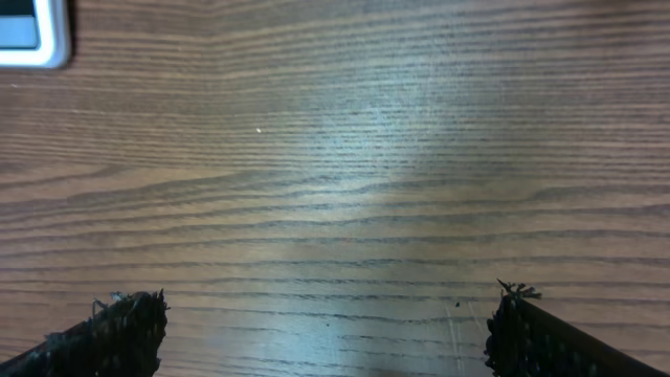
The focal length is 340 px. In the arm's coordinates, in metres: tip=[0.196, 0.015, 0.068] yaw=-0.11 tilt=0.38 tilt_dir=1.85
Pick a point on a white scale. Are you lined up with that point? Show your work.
White scale: at (34, 19)
Going straight down, the gripper lands at: (355, 245)
Gap right in the picture ≈ -0.170 m
Gap up in the picture ≈ 0.114 m
Picture right, in the arm's axes = (cos(yaw), sin(yaw)) = (cos(-0.11), sin(-0.11)) = (0.994, -0.110)
Picture up, in the arm's axes = (-sin(yaw), cos(yaw)) = (0.110, 0.994)
Move = gap right × picture right + gap up × picture up = -0.170 × (0.994, -0.110) + 0.114 × (0.110, 0.994) = (-0.156, 0.132) m
Target = tip + move = (0.196, 0.015) + (-0.156, 0.132) = (0.040, 0.147) m
Distance to move = √((-0.156)² + 0.132²) = 0.204 m
Lined up (within 0.02 m)? 0.204 ≥ 0.02, so no
